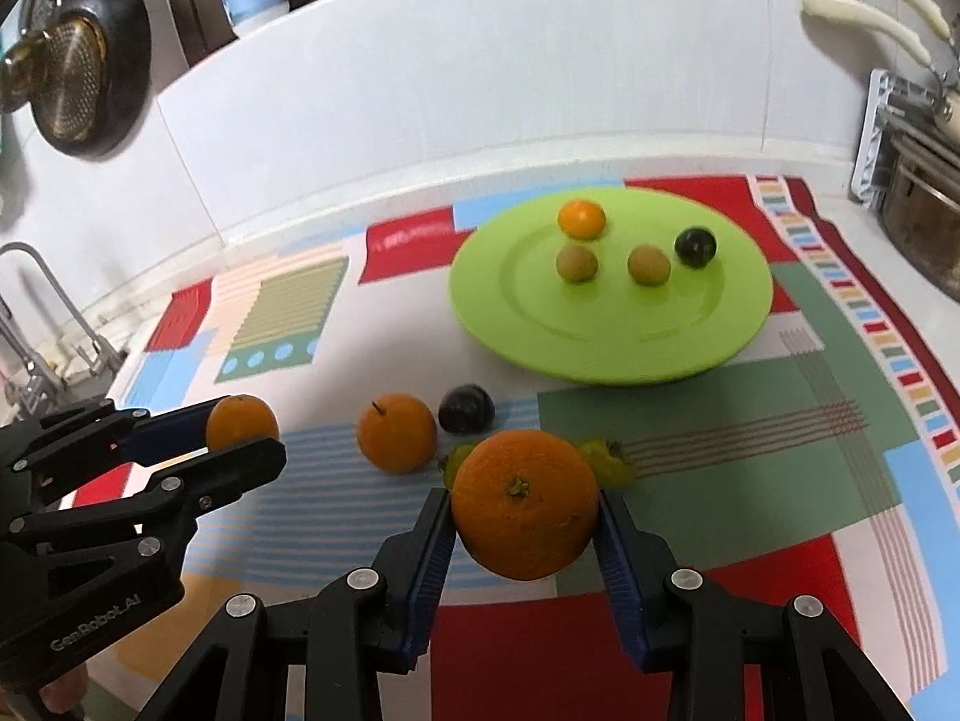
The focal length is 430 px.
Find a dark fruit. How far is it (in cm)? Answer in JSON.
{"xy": [465, 412], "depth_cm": 20.6}
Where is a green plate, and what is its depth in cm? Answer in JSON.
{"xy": [607, 329], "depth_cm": 24.9}
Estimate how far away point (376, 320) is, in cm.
29.6
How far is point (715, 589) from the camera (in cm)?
7.1
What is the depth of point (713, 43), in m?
0.255
